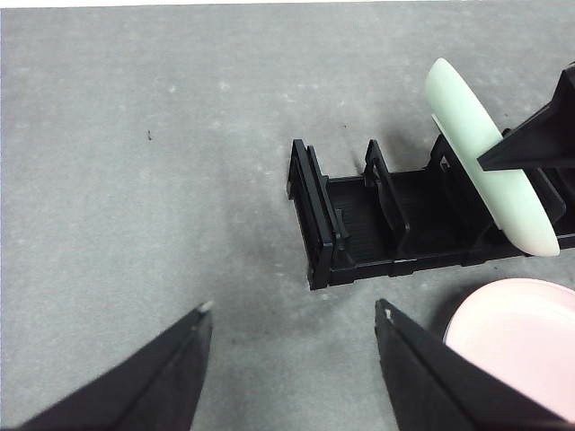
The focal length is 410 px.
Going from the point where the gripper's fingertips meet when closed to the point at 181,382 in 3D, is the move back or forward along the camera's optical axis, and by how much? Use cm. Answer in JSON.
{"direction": "back", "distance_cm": 2.6}

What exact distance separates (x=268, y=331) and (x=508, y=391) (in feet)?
0.966

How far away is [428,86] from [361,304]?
198 mm

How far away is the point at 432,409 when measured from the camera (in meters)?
0.082

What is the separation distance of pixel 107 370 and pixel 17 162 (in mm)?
257

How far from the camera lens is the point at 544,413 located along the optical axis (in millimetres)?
68

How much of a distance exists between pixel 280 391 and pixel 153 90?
39.6 cm

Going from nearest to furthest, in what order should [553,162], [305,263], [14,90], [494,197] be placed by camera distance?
[553,162]
[494,197]
[305,263]
[14,90]

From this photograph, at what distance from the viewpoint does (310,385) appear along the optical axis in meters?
0.332

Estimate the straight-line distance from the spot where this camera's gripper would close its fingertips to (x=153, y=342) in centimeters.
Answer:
4.3

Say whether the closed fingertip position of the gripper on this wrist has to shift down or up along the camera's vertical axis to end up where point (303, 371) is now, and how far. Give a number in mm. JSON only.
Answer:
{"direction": "down", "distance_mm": 99}

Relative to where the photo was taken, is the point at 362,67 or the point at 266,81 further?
the point at 362,67

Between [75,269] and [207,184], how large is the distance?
151 mm

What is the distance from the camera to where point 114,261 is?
0.380 meters

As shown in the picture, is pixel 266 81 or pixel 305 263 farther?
pixel 266 81

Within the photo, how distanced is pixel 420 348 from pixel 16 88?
58.3 cm

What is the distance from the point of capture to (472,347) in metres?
0.354

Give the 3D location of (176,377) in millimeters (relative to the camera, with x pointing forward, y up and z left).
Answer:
(93, -37, 27)

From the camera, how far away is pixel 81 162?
444 mm

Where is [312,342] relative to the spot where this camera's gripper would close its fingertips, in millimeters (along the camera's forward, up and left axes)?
(229, -80, -14)

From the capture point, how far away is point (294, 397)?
326mm

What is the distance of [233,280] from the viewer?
38.0 cm

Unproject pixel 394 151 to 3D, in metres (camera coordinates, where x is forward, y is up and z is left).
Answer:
(0.498, 0.079, -0.123)

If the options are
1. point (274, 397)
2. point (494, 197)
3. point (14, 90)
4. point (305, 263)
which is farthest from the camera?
point (14, 90)

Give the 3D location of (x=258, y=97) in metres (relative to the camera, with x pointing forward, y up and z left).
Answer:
(0.532, 0.155, 0.047)

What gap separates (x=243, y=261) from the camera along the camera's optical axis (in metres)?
0.392

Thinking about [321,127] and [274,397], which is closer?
[274,397]
